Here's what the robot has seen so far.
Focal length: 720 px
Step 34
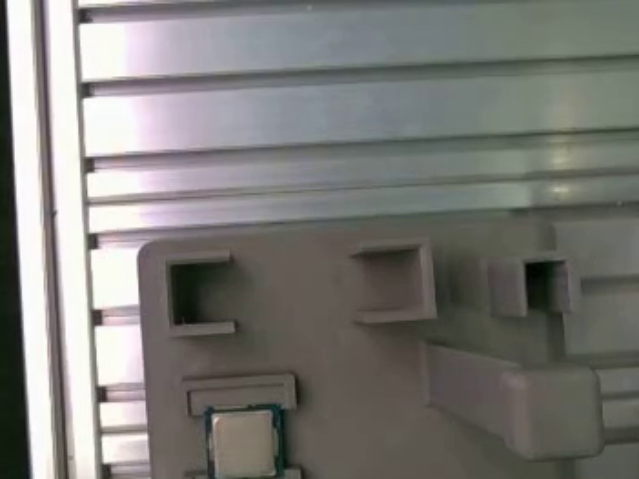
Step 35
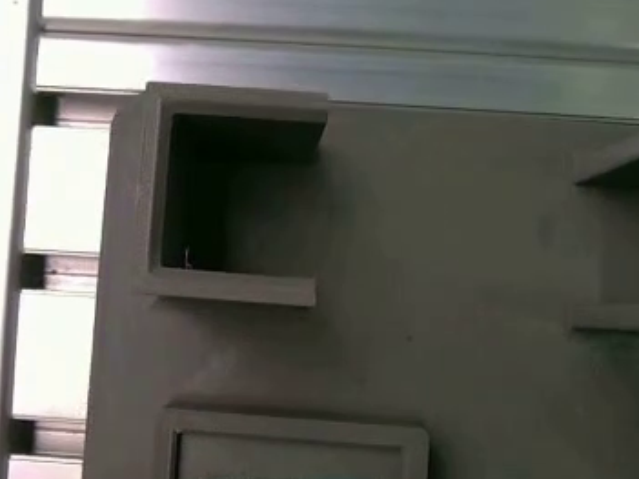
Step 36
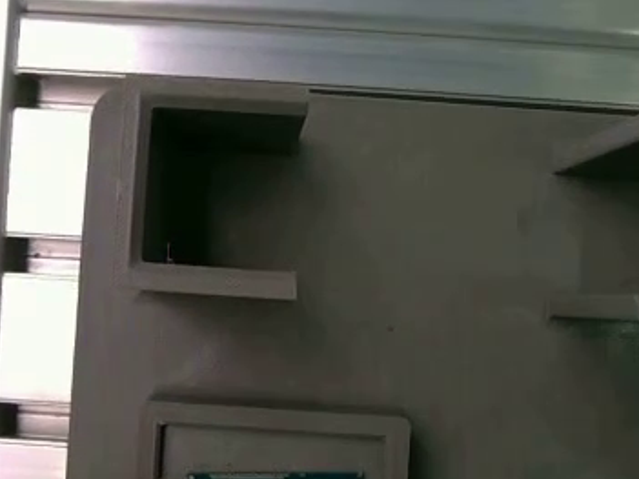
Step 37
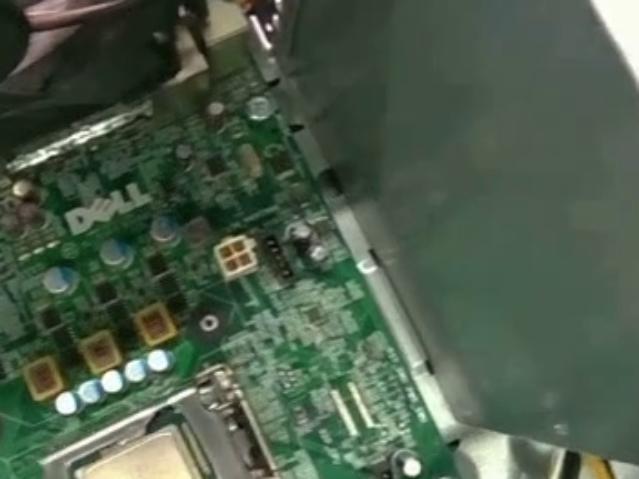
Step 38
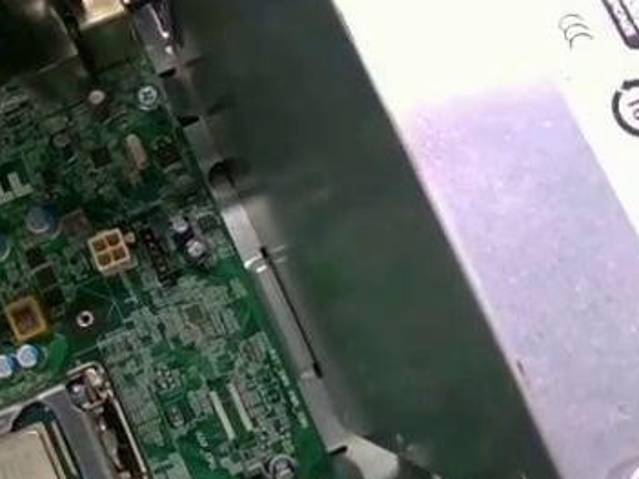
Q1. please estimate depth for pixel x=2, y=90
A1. 21.7 cm, roughly.

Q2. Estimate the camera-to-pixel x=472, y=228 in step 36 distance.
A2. It's 17.4 cm away.

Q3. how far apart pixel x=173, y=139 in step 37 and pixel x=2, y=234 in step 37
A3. Somewhere around 6.2 cm.

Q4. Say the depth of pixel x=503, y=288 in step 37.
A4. 15.9 cm.

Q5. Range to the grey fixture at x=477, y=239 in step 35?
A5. About 17.3 cm.

